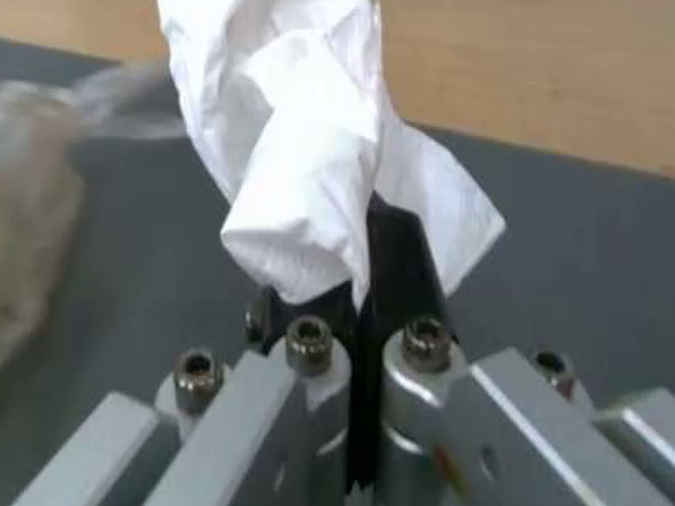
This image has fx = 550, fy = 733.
Can you measure point 550,491 to the crumpled white tissue near 282,130, in mm?

69

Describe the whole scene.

A gripper with black fingers and grey linkages holds a crumpled white sheet that looks like tissue or paper. Behind it is a dark grey surface, with a light wood-coloured surface beyond. At the left edge there is a blurry, translucent beige item that looks like a plastic bag.

Kindly provide the distance between point 102,223 and point 583,190. (in mm)

193

which is nearer, the crumpled white tissue near 282,130 or point 583,190

crumpled white tissue near 282,130

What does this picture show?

It shows a close-up view of a mechanical gripper pinching a crumpled white piece of tissue or paper above a dark grey surface.

What distance separates point 366,104 from the camera, in mm?

119

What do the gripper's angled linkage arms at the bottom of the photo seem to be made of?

They seem to be made of silvery-grey metal.

